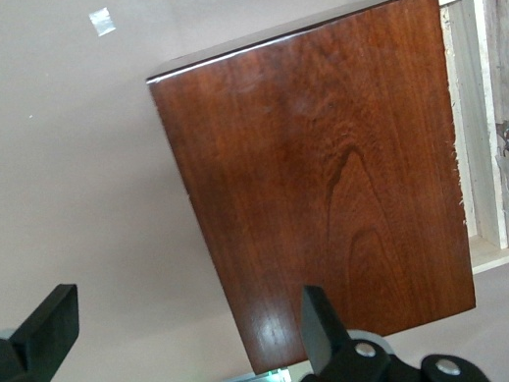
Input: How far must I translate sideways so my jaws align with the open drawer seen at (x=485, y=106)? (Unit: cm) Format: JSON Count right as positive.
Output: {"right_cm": 29.6}
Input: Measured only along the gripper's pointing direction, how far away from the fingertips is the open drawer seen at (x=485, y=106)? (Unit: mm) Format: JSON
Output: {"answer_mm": 243}
